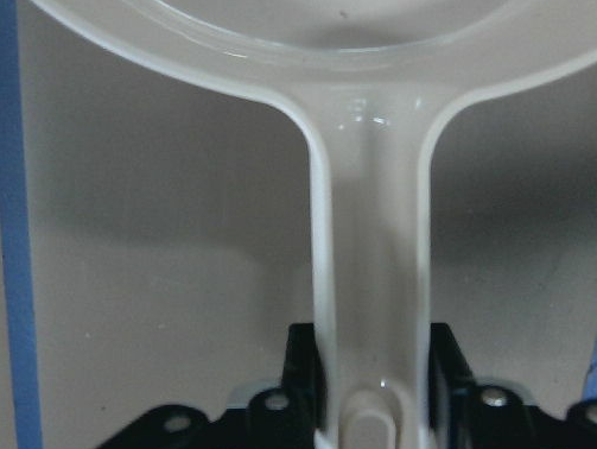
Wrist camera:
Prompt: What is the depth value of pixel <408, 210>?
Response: It's roughly 147 millimetres from the lens.

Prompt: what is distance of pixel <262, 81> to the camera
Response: 152 millimetres or so.

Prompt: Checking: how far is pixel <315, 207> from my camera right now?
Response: Roughly 149 millimetres from the viewpoint.

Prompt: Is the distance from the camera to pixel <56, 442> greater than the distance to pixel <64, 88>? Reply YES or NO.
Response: YES

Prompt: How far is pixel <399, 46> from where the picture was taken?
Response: Pixel <399, 46> sits about 195 millimetres away.

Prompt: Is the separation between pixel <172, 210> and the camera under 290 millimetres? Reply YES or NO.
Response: YES

